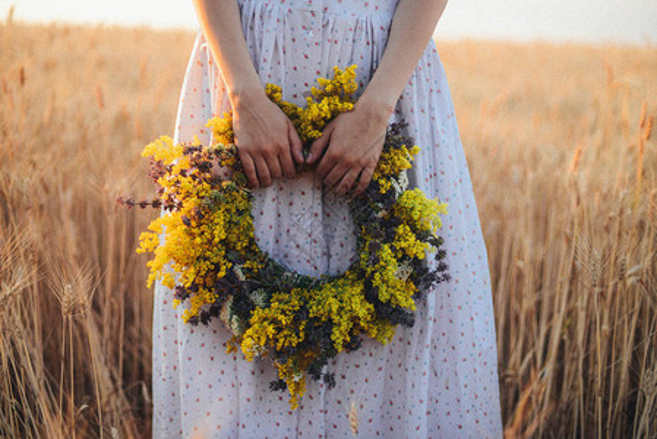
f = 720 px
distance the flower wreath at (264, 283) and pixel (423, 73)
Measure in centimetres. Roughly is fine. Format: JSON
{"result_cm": 46}
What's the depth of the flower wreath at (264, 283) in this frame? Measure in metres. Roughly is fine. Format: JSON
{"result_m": 1.16}
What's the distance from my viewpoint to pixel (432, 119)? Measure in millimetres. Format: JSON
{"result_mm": 1283}
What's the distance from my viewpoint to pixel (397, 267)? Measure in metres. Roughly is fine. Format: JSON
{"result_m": 1.17}
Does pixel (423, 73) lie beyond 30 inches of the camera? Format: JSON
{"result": true}
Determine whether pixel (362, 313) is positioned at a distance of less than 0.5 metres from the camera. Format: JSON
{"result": false}
